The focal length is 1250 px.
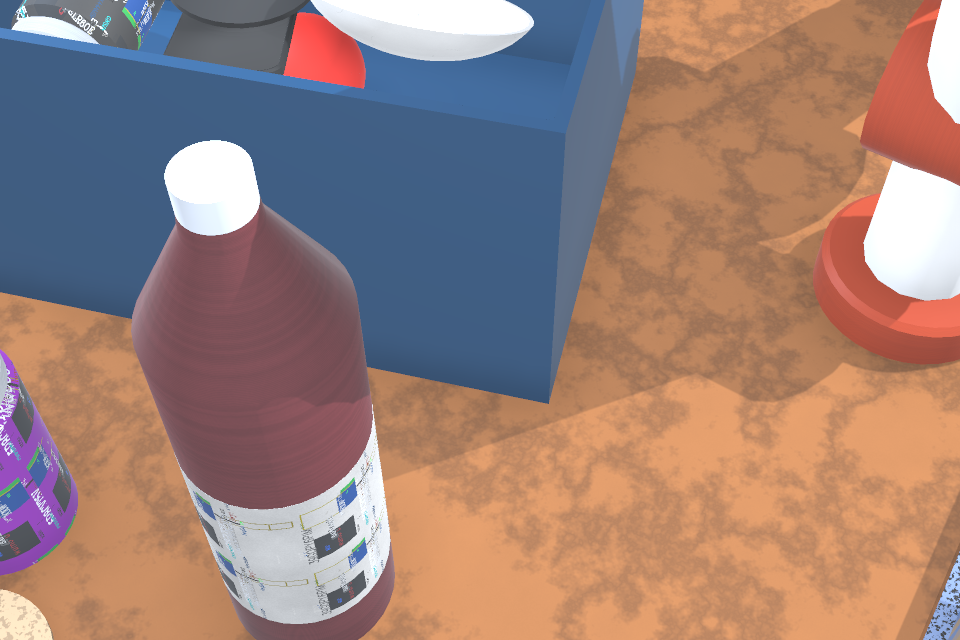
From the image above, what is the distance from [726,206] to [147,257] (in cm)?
37.6

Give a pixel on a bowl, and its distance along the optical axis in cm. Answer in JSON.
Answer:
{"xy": [430, 17], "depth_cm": 85.2}

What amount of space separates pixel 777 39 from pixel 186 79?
1.658ft

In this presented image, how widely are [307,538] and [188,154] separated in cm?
19.5

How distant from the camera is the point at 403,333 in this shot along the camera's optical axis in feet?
2.363

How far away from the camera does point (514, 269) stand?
2.133 feet

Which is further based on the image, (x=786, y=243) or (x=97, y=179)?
(x=786, y=243)

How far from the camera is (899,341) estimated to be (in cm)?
73.8

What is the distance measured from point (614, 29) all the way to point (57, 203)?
12.89 inches

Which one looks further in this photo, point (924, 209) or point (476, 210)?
point (924, 209)

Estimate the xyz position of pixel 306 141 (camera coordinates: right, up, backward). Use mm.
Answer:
(-85, 87, -613)

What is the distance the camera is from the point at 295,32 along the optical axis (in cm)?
81.8

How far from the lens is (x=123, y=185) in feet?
2.220

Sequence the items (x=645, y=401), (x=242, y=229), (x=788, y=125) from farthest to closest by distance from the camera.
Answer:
(x=788, y=125) → (x=645, y=401) → (x=242, y=229)

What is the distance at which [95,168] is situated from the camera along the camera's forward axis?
0.671 meters

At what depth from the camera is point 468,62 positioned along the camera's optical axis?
92.0cm

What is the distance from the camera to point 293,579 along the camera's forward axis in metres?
0.576

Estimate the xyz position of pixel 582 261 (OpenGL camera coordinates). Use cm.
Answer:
(6.4, 3.6, -78.1)
